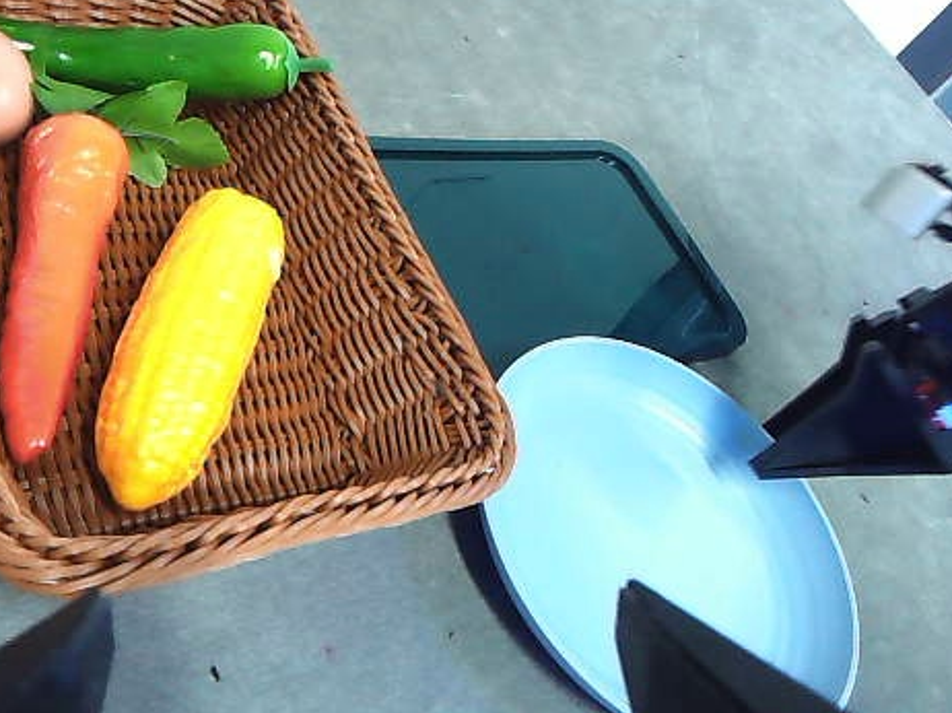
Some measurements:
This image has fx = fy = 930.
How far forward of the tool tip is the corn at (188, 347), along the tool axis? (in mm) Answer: Close to 199 millimetres.
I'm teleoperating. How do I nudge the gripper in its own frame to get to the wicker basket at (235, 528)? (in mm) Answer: The TCP reaches the wicker basket at (235, 528) after a tool-frame translation of 40 millimetres to the left, 66 millimetres down and 140 millimetres forward.
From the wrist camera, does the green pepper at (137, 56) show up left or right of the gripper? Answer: Left, I think.
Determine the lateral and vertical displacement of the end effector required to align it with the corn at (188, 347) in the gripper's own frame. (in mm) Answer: The sideways and vertical offset from the gripper's axis to the corn at (188, 347) is 62 millimetres to the left and 28 millimetres down.
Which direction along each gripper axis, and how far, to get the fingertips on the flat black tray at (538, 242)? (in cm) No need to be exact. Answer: It's 10 centimetres to the right, 4 centimetres down and 42 centimetres forward.
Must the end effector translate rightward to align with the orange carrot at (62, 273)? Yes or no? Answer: no
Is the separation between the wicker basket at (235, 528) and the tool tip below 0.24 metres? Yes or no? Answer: yes
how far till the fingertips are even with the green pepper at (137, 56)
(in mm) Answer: Roughly 321 millimetres ahead of the tips.
